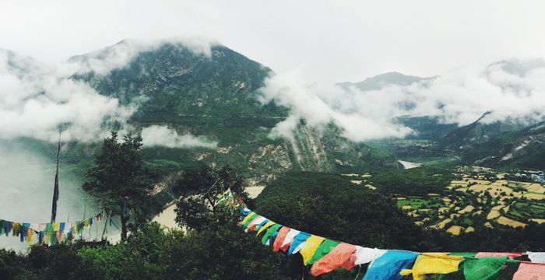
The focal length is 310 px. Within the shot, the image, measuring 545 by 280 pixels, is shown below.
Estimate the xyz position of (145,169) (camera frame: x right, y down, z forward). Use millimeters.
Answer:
(-17415, 3994, 42375)

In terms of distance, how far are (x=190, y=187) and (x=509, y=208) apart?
66.5m

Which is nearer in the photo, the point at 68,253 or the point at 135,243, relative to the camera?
the point at 68,253

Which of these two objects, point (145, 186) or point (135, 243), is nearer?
point (135, 243)

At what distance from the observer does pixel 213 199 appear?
4828cm

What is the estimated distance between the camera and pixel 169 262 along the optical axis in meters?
22.5

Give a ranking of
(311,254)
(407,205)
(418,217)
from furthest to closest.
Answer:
(407,205) > (418,217) > (311,254)

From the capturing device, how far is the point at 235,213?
2938cm

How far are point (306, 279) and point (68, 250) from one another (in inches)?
794

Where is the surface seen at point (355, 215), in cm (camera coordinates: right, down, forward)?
(1234, 1130, 4609)

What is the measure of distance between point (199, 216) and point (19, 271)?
1959 centimetres

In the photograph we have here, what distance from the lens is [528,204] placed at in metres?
69.7

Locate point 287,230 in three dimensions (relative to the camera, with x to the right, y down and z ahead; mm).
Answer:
(951, 5683, 19406)

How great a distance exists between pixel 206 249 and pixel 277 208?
14881 millimetres

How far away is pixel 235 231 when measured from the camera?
25.8 metres

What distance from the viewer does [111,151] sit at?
38719 mm

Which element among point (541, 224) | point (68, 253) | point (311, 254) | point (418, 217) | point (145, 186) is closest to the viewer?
point (311, 254)

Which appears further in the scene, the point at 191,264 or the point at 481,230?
the point at 481,230

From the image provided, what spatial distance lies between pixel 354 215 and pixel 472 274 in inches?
1500

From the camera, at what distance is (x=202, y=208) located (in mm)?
43750

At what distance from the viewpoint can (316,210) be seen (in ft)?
121

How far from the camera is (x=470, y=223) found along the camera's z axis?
5544 centimetres

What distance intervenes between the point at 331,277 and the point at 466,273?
22.3 m
